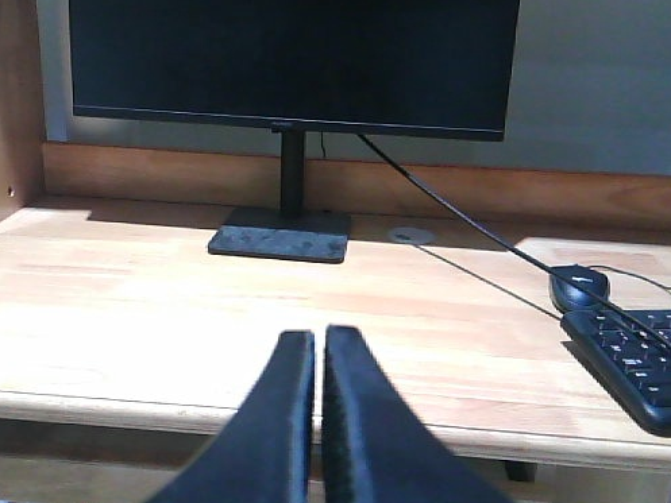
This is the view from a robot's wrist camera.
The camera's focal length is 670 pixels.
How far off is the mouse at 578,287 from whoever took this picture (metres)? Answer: 0.689
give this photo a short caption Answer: wooden desk with computer gear
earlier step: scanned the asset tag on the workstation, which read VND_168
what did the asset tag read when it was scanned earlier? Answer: The asset tag read VND_168.
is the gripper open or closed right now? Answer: The gripper looks closed, with its two fingers nearly touching.
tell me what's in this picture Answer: A wooden desk holds a black monitor on a stand, with a black mouse and keyboard over on the right and dark gripper fingers in the foreground.
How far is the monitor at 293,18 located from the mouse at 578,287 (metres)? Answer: 0.442
